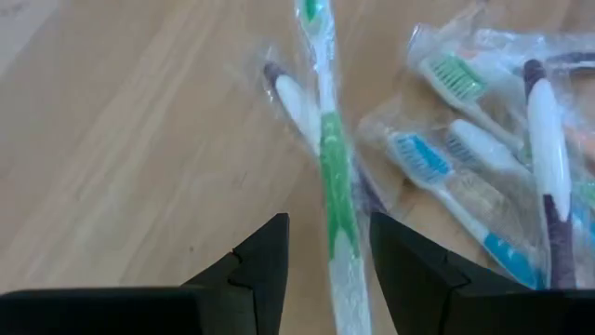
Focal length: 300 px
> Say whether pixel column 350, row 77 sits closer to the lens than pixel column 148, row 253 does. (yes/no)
no
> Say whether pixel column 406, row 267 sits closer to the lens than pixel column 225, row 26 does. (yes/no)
yes
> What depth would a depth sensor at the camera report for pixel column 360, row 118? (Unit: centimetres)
approximately 14.8cm
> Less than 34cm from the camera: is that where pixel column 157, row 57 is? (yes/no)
yes
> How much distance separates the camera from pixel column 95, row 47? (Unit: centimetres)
approximately 14.0cm
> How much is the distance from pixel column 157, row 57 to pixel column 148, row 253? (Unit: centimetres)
approximately 9.1cm
